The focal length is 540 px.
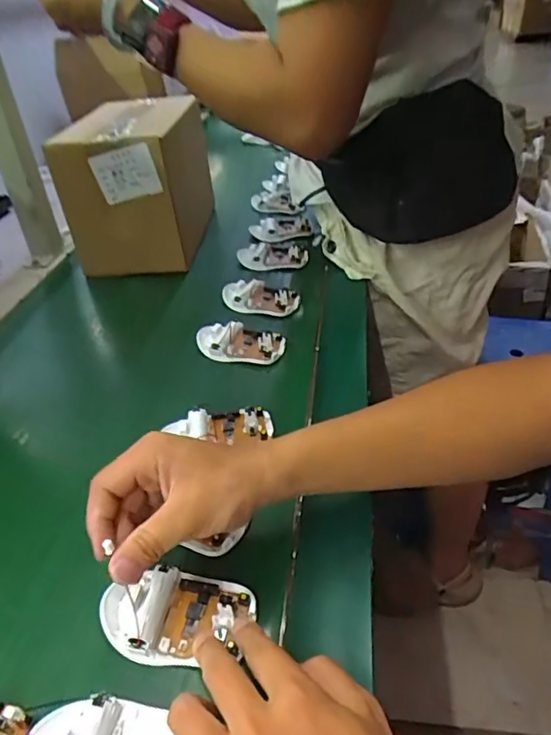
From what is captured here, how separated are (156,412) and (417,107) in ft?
1.603

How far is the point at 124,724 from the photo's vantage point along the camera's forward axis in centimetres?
29.8

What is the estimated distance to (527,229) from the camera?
57.97 inches

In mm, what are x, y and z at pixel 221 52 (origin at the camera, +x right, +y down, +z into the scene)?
(-50, -293, 498)

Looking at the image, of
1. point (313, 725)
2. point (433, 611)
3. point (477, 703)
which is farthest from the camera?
point (433, 611)

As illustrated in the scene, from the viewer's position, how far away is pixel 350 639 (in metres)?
0.334

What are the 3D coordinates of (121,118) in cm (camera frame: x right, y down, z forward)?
(-23.5, -38.1, 81.9)

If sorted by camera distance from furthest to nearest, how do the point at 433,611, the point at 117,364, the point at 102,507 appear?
the point at 433,611
the point at 117,364
the point at 102,507

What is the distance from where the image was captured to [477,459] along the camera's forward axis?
1.221ft

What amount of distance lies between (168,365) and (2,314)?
8.90 inches

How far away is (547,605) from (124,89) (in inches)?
57.49

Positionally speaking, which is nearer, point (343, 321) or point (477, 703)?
point (343, 321)

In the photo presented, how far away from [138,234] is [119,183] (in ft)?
0.224

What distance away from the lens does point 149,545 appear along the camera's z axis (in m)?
0.310

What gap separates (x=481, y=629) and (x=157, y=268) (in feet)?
3.110

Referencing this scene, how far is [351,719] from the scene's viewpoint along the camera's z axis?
249 millimetres

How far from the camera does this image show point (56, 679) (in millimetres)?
715

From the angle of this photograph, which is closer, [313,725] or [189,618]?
[313,725]

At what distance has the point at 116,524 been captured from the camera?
12.66 inches

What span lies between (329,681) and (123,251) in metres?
0.605

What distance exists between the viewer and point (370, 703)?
0.268 metres

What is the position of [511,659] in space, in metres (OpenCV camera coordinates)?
(0.455, 0.563, 1.034)
